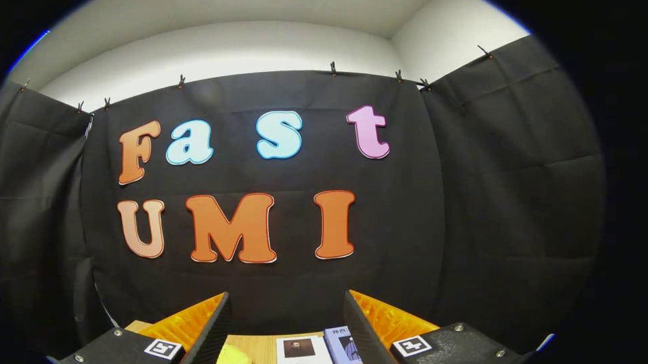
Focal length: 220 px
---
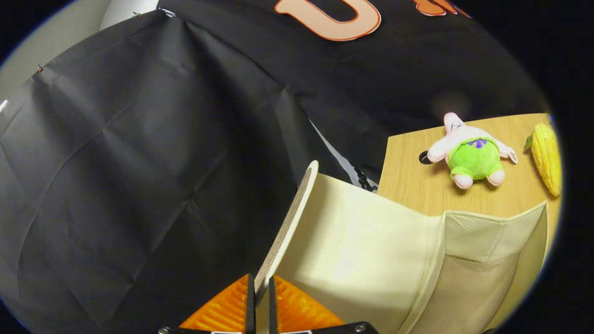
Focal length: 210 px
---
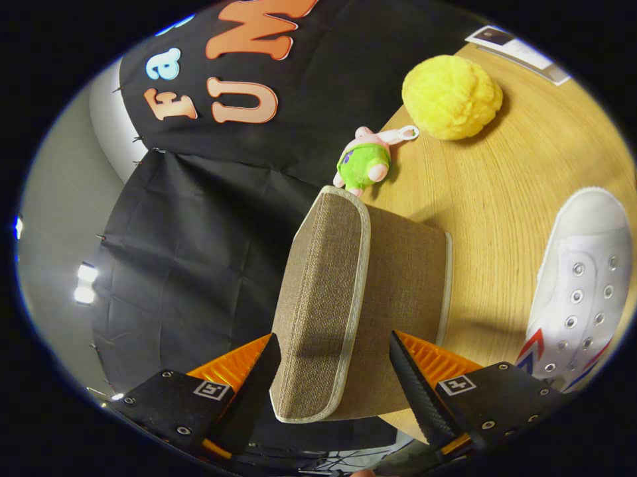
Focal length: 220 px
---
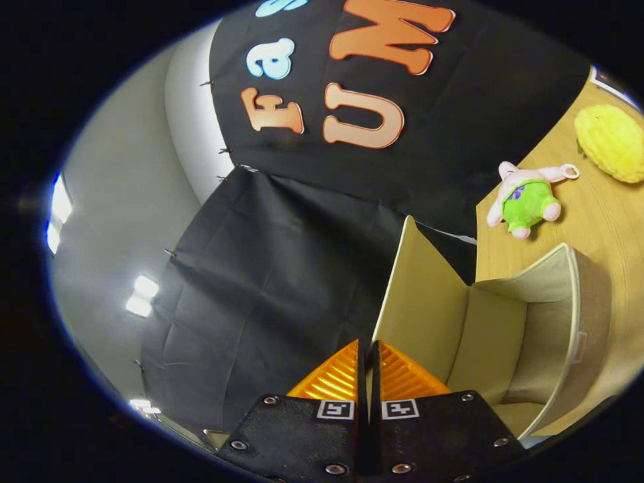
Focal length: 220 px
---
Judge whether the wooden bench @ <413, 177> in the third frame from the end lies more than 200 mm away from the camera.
yes
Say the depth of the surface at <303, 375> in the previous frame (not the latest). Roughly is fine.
130 mm
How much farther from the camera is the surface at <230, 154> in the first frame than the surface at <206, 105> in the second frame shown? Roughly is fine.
188 mm
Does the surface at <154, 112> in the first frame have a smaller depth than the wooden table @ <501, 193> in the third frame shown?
no
